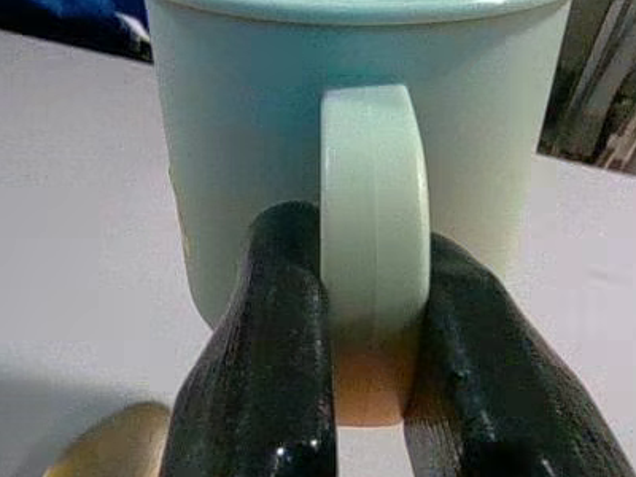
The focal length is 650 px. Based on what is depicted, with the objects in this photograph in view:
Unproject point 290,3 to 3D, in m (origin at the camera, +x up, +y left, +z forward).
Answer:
(0.034, 0.004, 0.091)

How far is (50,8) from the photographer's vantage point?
645 millimetres

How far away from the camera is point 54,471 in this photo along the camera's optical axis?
0.683ft

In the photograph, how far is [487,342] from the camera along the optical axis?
6.7cm

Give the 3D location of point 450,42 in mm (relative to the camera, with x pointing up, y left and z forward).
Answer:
(29, -20, 96)

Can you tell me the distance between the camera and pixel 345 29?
92 mm

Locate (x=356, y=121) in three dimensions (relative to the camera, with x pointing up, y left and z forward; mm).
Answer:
(15, -5, 83)

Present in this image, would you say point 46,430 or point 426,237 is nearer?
point 426,237

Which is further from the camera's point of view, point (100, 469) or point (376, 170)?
point (100, 469)

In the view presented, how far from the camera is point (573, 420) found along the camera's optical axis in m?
0.065

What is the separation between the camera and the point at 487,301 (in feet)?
0.236

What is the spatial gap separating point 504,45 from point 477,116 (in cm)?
1.2

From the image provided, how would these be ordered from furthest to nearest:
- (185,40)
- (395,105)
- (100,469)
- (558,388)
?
(100,469)
(185,40)
(395,105)
(558,388)

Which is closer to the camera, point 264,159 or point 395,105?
point 395,105

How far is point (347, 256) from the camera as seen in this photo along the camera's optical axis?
7.3 centimetres

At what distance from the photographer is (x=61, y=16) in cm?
65.0

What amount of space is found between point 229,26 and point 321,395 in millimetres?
62

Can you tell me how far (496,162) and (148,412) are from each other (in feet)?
0.541

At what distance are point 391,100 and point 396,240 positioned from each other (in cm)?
2.5

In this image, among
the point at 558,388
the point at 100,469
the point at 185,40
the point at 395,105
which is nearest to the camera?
the point at 558,388

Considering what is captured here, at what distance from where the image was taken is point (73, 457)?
213 mm

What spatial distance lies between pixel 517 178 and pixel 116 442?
0.531ft
